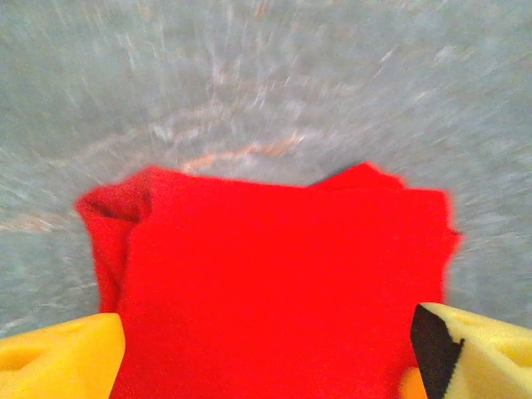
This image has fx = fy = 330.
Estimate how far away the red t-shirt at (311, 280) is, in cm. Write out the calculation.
True size ~ 21.8 cm
Endpoints: (97, 280), (445, 280)
Size in pixels = 445 - 97 = 348 px
Distance = focal length * true size / size in pixels = 330 * 21.8 / 348 = 20.7 cm
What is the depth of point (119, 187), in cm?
17.4
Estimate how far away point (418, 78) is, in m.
0.239
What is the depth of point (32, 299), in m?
0.163
